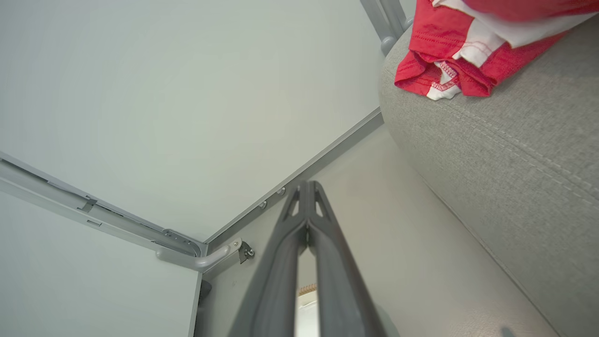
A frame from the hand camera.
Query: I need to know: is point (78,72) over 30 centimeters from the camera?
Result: Yes.
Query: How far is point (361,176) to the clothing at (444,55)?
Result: 49.8 centimeters.
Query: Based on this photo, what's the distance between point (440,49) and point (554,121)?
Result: 11.5 centimeters.
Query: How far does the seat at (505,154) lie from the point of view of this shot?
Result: 18.0 centimeters.
